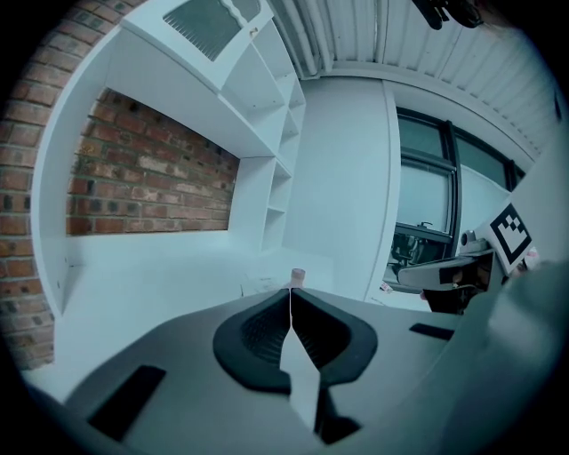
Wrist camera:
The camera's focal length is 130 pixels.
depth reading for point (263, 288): 36.1cm
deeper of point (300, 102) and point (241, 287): point (300, 102)
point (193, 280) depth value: 30.3cm
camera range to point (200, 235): 56.4cm
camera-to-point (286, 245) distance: 113.6cm
